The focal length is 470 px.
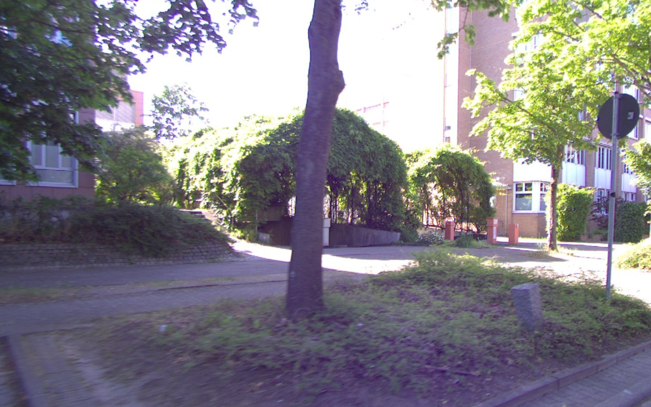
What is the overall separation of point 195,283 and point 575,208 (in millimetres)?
26299

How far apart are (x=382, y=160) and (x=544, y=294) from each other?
16.2 metres

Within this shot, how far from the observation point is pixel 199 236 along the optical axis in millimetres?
12688

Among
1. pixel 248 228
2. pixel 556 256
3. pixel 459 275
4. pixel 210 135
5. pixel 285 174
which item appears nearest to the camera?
pixel 459 275

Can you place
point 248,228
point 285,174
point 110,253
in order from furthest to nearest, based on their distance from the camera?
point 248,228 → point 285,174 → point 110,253

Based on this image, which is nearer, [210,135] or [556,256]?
[556,256]

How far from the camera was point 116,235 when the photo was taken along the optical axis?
11242 mm

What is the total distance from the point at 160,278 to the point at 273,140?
34.2 feet

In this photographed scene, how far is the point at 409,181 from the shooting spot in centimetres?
2323

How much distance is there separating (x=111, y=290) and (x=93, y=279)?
1464 millimetres

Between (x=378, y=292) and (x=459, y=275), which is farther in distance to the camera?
(x=459, y=275)

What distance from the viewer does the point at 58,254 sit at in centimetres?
1042

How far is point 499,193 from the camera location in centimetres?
3445

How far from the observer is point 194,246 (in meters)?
12.3

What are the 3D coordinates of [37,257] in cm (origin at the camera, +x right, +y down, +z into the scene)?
(-602, 111, 1017)

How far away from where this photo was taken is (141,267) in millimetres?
10525

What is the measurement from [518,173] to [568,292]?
29.4m

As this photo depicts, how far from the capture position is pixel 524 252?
16385 mm

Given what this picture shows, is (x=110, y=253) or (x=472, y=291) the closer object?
(x=472, y=291)

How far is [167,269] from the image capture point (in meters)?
10.3

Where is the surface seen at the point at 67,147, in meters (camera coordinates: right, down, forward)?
(-5.96, -1.23, 11.28)

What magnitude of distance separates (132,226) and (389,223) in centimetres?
1434

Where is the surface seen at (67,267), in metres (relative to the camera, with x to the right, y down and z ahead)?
(-5.47, 1.31, 10.26)
